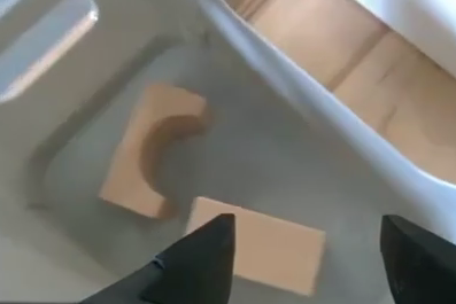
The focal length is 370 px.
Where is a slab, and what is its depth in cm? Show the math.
Position in the image: (265, 248)
Edge pixels: (245, 277), (263, 215)
Apparent span = sqrt((263 - 245)**2 + (277 - 215)**2) = 65 px
True span ~ 2.9 cm
Distance from the camera = focal length * true span / apparent span = 370 * 2.9 / 65 = 16.5 cm
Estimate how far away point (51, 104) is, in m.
0.18
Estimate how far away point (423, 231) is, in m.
0.09
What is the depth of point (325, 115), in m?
0.17
